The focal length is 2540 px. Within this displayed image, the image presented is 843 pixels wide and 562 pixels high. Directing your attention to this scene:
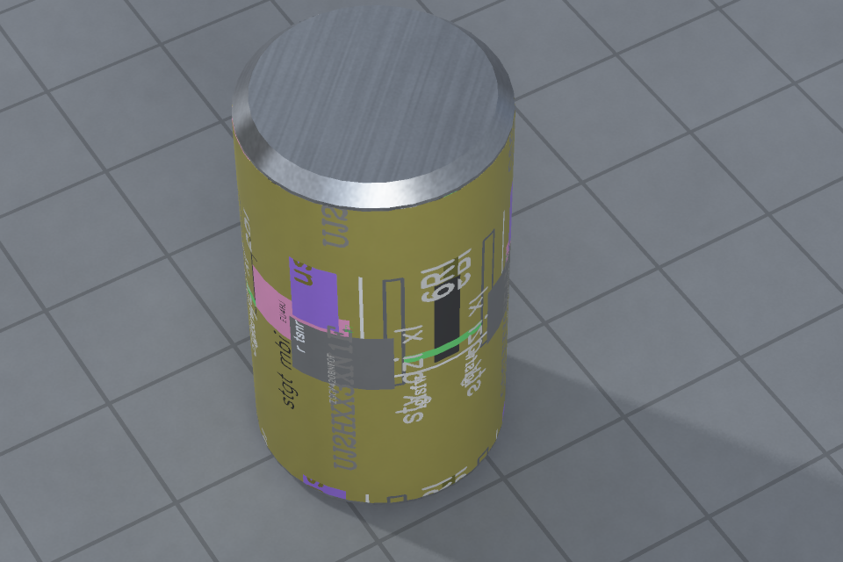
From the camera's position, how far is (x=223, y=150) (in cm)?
74.5

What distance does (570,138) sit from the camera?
748mm

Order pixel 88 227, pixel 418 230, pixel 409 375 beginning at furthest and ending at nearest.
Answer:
1. pixel 88 227
2. pixel 409 375
3. pixel 418 230

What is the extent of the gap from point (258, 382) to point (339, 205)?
0.095 m

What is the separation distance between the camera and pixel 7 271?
0.715 meters

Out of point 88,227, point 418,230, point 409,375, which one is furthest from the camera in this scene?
point 88,227

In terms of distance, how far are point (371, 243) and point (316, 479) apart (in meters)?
0.098

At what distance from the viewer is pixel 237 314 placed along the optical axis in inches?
27.72

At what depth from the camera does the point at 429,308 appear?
60.1cm

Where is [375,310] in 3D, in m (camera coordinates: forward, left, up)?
(0.598, 0.011, -0.007)

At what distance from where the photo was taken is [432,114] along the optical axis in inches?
22.99

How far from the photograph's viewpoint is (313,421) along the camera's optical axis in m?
0.637

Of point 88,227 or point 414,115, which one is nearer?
point 414,115

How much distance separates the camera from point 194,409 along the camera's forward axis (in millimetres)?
683

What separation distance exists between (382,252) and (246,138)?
41mm

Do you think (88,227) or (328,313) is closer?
(328,313)

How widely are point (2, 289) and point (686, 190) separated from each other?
0.646 feet

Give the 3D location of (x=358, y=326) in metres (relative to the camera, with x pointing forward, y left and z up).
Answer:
(0.602, 0.015, -0.011)

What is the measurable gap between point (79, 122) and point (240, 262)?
7.5 cm

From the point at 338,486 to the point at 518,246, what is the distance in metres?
0.104

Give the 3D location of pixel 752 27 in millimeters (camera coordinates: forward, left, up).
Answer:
(778, -101, 78)

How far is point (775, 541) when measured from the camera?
25.76 inches
